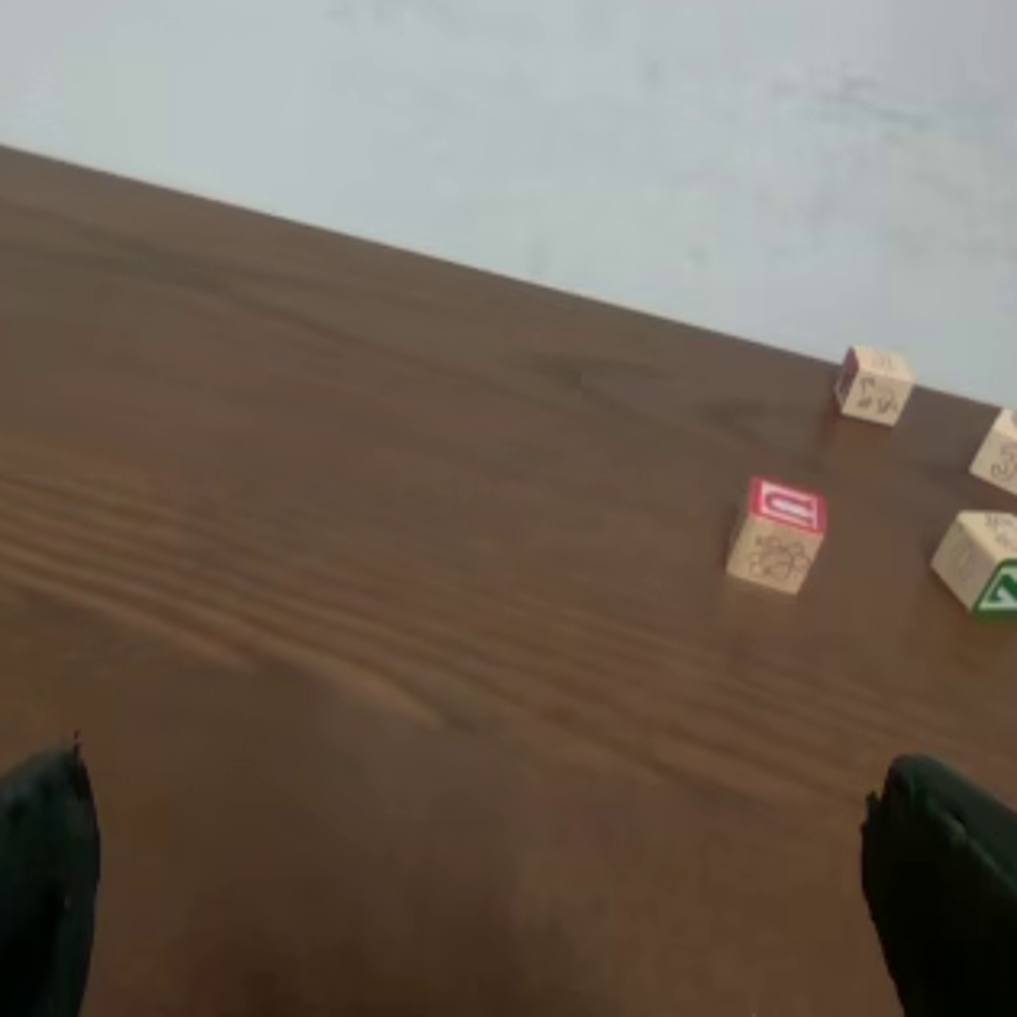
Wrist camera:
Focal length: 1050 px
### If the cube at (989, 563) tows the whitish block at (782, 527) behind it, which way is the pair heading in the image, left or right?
right

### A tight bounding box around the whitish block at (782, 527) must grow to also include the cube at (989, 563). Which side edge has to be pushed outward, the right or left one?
right

